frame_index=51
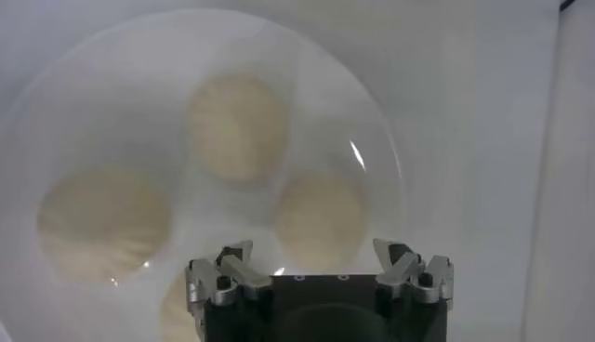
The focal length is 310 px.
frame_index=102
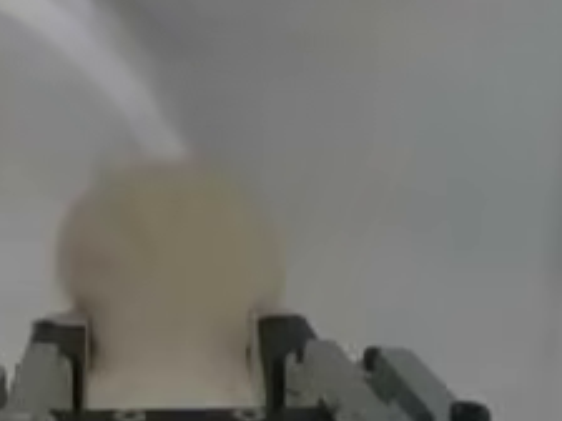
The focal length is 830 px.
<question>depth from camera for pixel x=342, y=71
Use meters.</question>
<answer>Around 0.380m</answer>
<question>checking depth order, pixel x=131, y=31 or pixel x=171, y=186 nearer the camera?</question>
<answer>Pixel x=171, y=186</answer>
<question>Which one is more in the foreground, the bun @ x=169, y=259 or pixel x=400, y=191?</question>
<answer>The bun @ x=169, y=259</answer>
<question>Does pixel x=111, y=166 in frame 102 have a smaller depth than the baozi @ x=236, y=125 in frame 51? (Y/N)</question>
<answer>N</answer>
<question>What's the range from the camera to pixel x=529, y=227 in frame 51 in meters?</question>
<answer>Around 0.344m</answer>
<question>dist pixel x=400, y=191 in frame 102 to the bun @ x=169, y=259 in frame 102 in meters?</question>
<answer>Around 0.217m</answer>
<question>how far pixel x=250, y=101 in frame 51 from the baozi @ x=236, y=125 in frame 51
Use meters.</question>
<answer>Around 0.023m</answer>
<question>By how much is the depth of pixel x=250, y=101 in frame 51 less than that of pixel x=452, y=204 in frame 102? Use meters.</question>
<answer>0.160m</answer>
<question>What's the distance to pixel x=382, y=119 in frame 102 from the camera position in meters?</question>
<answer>Around 0.392m</answer>
